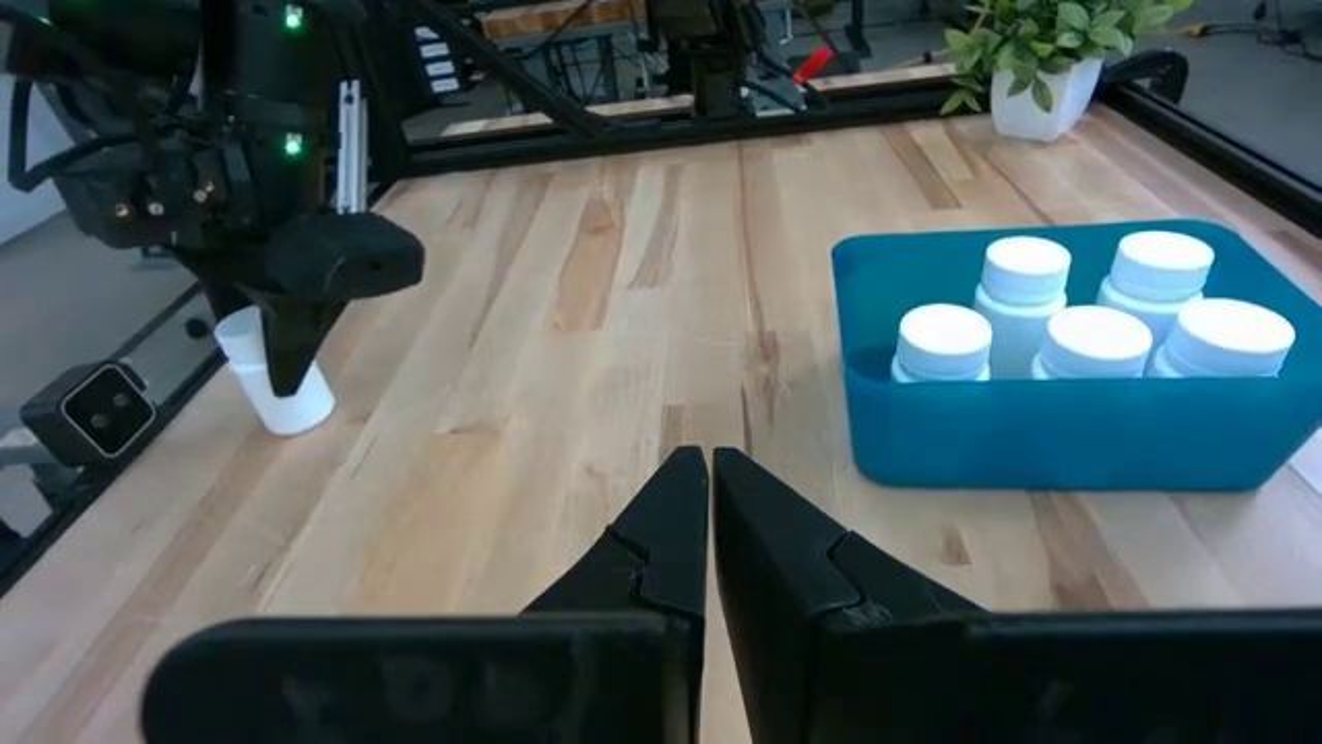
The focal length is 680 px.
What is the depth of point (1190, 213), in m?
0.464
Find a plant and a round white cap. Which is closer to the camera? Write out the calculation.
Plant: pixel (1029, 38), depth ≈ 52.3 cm
Round white cap: pixel (1025, 267), depth ≈ 30.8 cm
Compare the depths: 30.8 < 52.3
Closer to the camera: round white cap
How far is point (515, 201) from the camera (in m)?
0.649
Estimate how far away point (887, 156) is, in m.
0.617
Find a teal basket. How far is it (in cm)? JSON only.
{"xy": [1081, 435], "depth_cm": 26.7}
